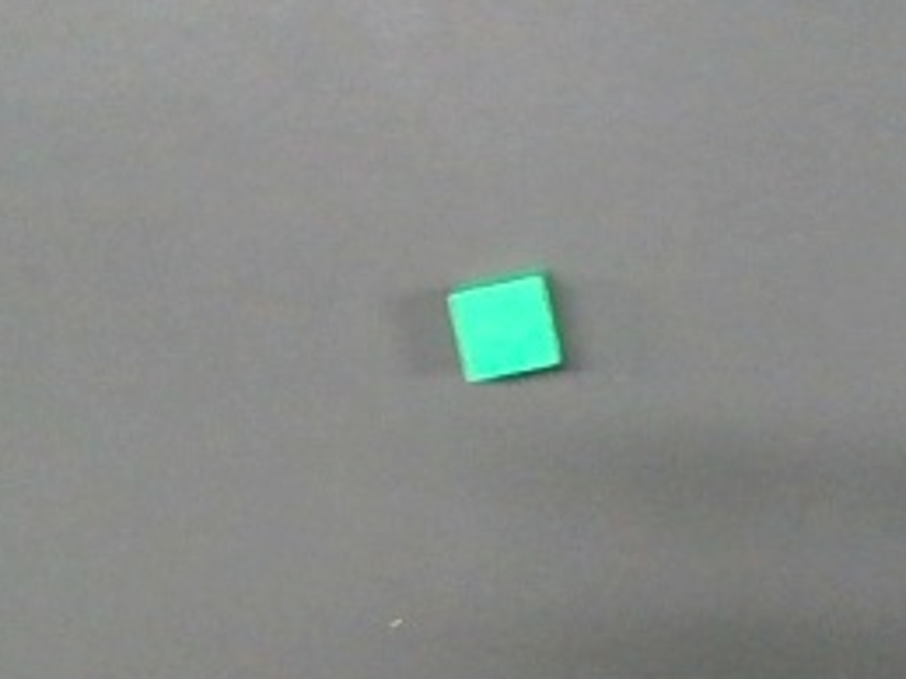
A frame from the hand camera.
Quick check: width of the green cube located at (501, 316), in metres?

It measures about 0.041 m.

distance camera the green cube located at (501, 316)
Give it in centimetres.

About 54.0 cm.

